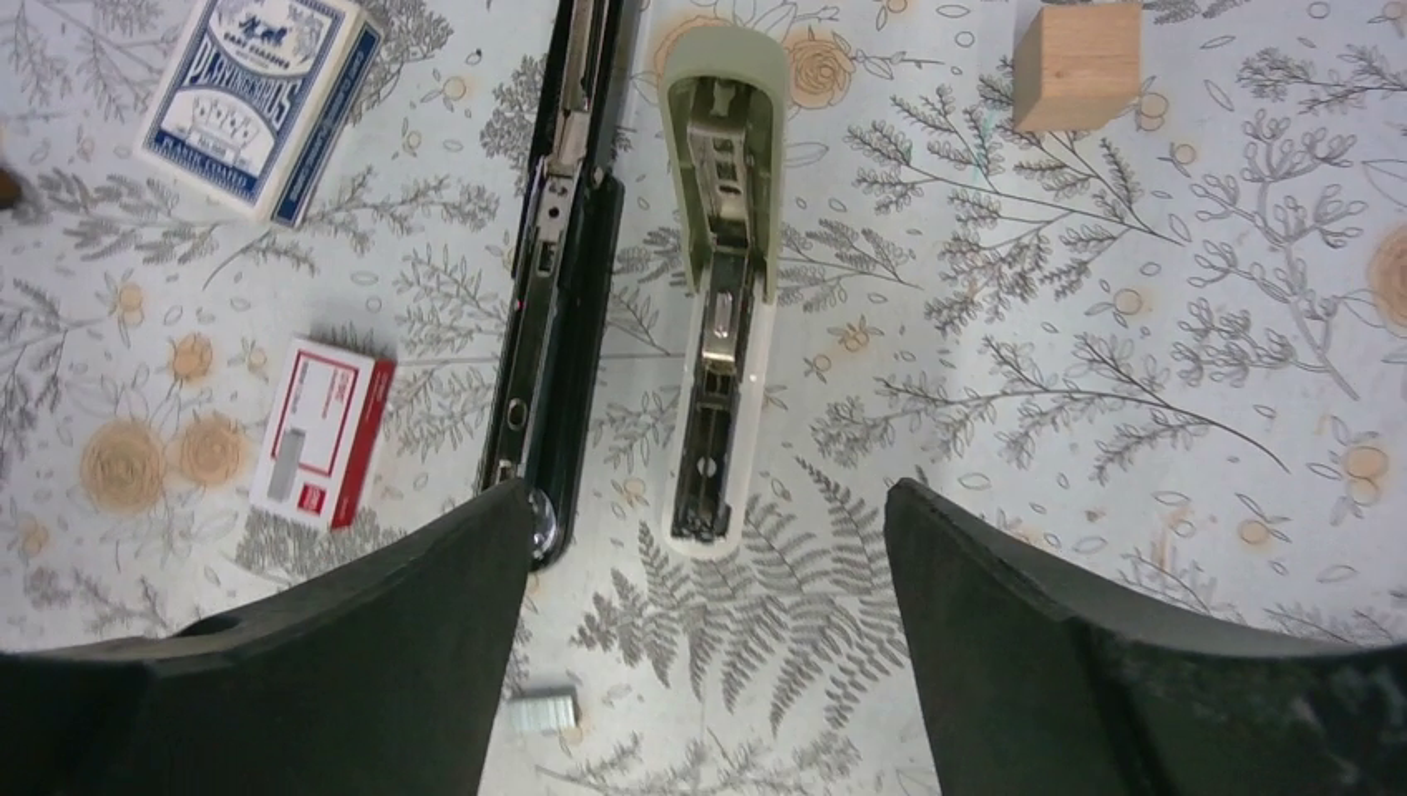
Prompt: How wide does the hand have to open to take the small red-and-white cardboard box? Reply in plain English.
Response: Close to 39 mm.

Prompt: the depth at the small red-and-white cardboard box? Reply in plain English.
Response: 269 mm or so.

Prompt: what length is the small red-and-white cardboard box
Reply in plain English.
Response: It's about 67 mm long.

